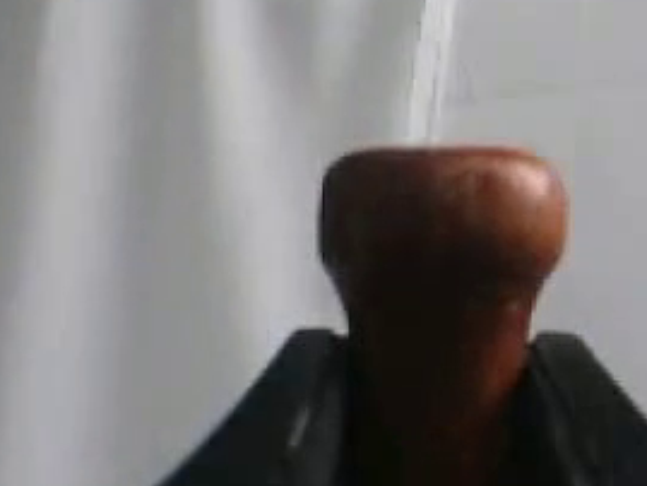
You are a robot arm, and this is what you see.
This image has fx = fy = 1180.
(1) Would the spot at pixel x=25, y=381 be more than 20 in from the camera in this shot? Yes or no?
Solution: yes
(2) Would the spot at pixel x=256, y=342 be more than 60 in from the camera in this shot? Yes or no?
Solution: no
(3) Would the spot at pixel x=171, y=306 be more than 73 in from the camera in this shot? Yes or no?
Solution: no
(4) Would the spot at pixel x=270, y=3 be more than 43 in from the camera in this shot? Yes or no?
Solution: no
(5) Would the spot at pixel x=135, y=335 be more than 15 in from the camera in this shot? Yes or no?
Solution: yes
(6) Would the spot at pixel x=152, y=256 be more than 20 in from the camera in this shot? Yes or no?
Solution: yes
